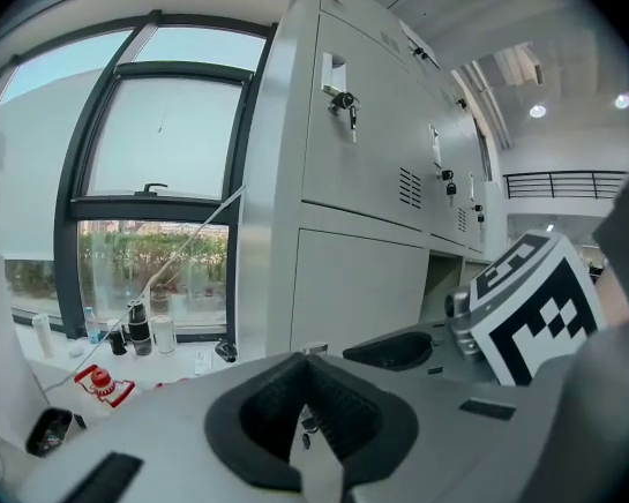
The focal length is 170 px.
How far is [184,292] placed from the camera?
73.4cm

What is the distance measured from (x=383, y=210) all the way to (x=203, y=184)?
2.764 ft

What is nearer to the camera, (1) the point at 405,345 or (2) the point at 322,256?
(1) the point at 405,345

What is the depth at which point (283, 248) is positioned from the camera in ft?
0.594

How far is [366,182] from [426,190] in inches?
6.88

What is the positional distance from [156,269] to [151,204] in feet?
1.007

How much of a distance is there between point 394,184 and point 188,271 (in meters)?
0.909

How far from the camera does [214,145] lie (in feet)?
2.408

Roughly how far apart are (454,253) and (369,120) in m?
0.390

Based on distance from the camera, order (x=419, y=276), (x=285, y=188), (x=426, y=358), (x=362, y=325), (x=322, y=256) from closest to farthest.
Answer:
(x=426, y=358)
(x=285, y=188)
(x=322, y=256)
(x=362, y=325)
(x=419, y=276)

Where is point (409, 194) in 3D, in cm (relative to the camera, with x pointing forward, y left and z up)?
(28.4, -16.6, 10.2)

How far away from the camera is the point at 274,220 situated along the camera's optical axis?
0.574 ft

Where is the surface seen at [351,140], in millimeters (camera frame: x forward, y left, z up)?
(218, -52, 153)

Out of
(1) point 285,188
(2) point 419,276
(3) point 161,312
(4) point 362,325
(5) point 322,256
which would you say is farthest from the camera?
(3) point 161,312

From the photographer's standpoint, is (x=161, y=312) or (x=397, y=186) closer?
(x=397, y=186)

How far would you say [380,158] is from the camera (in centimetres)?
24.5

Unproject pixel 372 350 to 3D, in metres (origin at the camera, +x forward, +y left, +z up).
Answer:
(0.153, -0.058, -0.096)

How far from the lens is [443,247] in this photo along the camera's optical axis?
1.196 ft

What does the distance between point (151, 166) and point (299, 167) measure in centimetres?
92.3

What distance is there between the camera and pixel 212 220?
2.441 feet

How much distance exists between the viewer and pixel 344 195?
0.216 meters

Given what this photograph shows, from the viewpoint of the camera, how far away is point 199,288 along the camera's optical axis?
0.766 m

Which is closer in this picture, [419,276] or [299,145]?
[299,145]
